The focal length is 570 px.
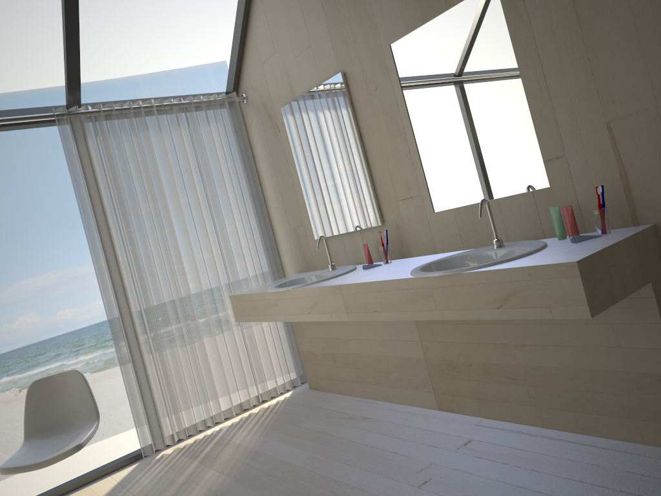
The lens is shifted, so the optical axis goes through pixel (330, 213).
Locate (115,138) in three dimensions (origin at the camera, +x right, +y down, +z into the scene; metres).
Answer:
(-1.31, -0.46, 3.47)

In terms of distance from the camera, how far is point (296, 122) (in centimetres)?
356

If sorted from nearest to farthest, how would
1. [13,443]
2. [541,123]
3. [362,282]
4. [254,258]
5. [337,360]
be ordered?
[541,123], [362,282], [337,360], [254,258], [13,443]

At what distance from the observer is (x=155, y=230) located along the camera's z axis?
350 cm

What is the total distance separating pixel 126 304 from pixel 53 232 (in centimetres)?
1039

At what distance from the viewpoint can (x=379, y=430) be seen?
2.85 metres

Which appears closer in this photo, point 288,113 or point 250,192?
point 288,113

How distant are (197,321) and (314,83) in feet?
5.33

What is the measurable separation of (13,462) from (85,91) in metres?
12.0

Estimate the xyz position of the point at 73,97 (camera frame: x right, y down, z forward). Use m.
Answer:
(-1.53, -0.69, 3.41)

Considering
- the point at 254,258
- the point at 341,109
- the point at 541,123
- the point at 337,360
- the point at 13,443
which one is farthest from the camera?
the point at 13,443

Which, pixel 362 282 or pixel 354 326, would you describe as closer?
pixel 362 282

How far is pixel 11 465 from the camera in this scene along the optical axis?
251 centimetres

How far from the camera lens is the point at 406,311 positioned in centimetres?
234

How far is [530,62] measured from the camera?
7.44 ft

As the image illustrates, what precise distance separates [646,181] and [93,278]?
1258 cm

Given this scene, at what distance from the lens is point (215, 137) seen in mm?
3867

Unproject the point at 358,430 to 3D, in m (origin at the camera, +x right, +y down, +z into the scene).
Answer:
(0.14, 1.11, 2.92)

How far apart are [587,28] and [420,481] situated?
1818 millimetres

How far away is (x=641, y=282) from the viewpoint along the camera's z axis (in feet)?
6.25

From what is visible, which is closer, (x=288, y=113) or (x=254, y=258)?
(x=288, y=113)

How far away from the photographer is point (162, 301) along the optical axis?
3.45 m

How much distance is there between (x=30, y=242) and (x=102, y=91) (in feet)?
12.4
